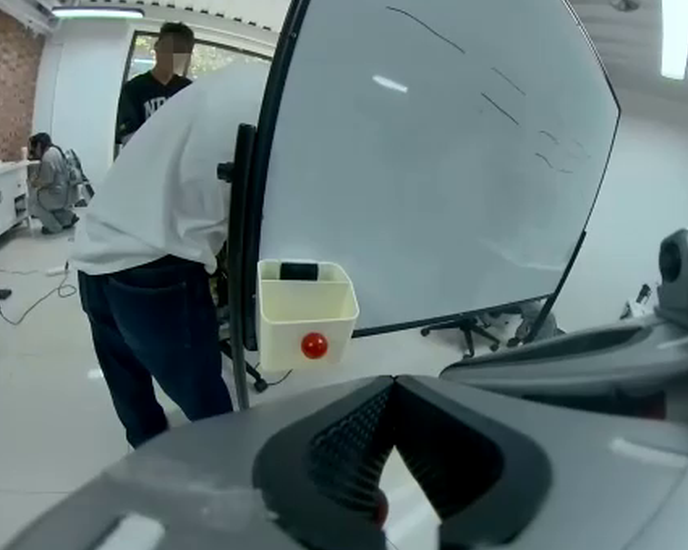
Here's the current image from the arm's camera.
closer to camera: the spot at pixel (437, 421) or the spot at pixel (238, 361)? spot at pixel (437, 421)
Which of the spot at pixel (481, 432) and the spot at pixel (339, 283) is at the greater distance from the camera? spot at pixel (339, 283)
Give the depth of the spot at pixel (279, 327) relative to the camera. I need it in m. 0.29
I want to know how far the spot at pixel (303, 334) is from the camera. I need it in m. 0.30
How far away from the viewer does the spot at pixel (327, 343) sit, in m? 0.32
